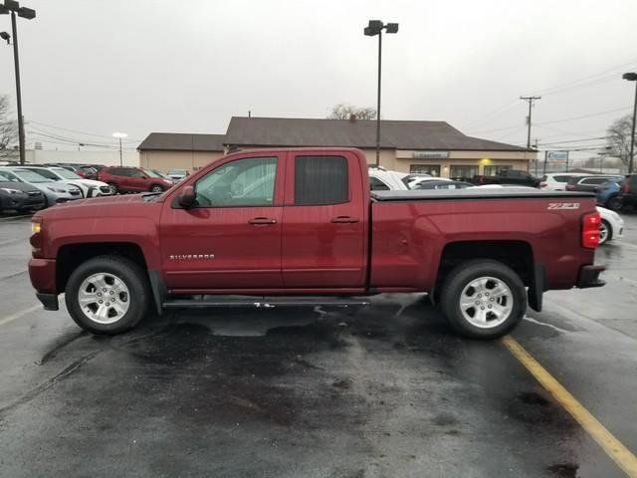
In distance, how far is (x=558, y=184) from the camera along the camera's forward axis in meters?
25.8

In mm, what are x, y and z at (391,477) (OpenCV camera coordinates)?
(411, 1340, 2959)

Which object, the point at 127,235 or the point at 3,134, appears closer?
the point at 127,235

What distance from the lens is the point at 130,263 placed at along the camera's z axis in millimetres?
5324

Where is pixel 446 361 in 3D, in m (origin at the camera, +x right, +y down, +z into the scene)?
(1.15, 1.11, 4.74)

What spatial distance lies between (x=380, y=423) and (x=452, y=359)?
1453 millimetres

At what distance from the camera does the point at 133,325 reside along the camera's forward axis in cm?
533

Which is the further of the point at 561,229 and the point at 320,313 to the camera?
the point at 320,313

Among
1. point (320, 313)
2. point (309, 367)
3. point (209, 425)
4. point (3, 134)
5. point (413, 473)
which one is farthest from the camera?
point (3, 134)

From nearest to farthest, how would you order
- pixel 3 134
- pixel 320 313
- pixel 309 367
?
pixel 309 367 < pixel 320 313 < pixel 3 134

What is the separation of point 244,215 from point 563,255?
3.12 meters

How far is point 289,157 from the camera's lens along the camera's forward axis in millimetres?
5230

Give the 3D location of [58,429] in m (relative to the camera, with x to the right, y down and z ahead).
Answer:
(-1.72, 1.26, 3.48)

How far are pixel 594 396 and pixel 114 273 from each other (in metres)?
4.38

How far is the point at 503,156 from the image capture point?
4784 cm

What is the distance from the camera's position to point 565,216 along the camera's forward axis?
5039 mm

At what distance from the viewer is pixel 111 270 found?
5199 mm

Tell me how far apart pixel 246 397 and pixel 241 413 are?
0.86 ft

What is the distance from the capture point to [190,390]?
13.4 ft

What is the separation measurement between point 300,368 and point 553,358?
2.35 metres

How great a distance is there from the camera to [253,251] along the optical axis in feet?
16.8

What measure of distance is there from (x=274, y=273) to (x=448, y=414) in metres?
2.17
